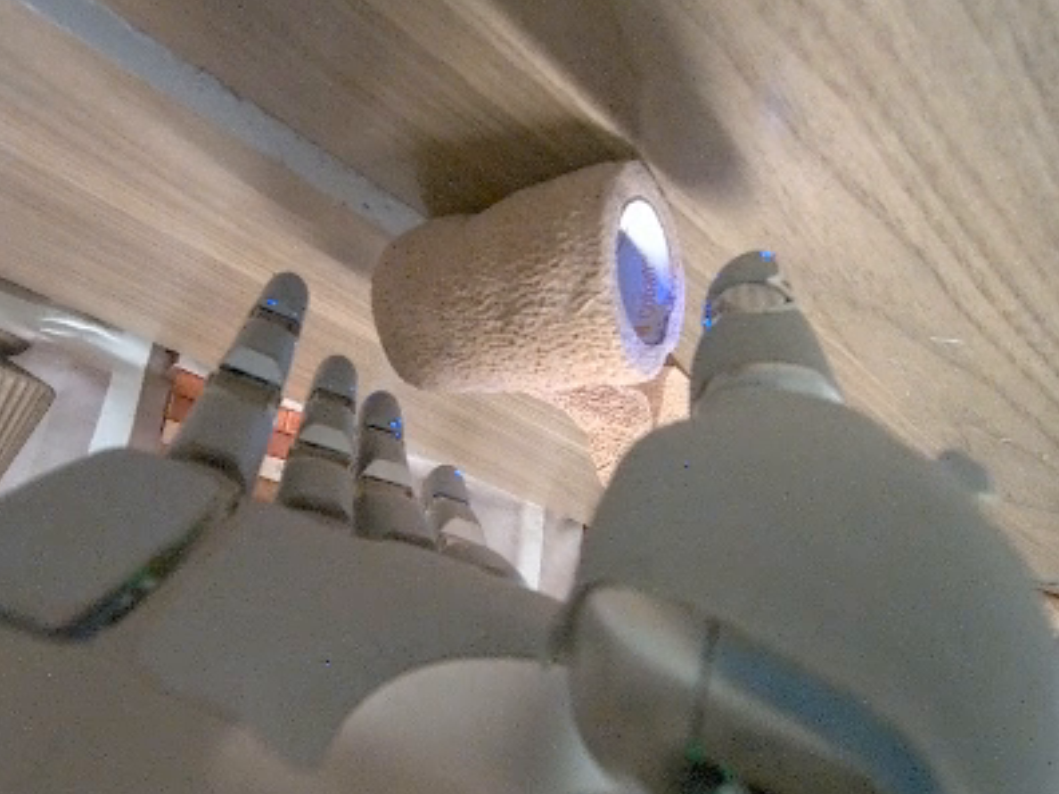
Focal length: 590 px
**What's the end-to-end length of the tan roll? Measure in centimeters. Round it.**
Roughly 8 centimeters.

